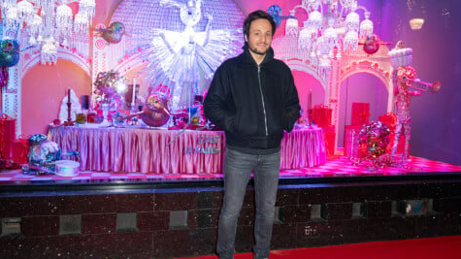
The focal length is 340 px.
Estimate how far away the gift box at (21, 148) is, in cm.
405.5
